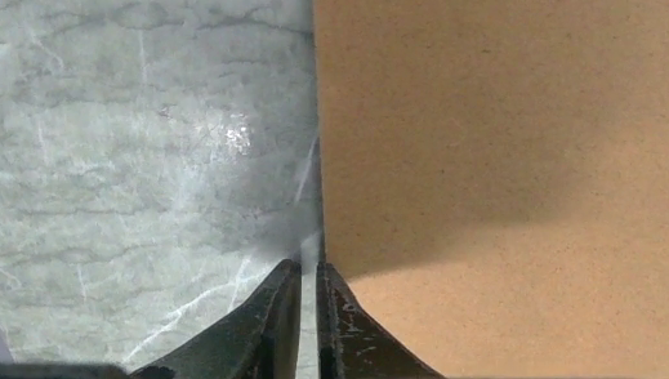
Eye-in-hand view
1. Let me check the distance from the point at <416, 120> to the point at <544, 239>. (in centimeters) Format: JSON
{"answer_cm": 4.9}
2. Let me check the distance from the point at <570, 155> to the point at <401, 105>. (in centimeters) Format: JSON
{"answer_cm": 4.2}
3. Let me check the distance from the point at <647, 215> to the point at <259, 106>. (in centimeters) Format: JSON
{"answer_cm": 10.0}
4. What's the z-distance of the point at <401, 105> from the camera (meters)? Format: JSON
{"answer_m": 0.126}
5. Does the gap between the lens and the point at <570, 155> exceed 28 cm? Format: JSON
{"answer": false}
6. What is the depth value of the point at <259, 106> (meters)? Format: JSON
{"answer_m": 0.128}
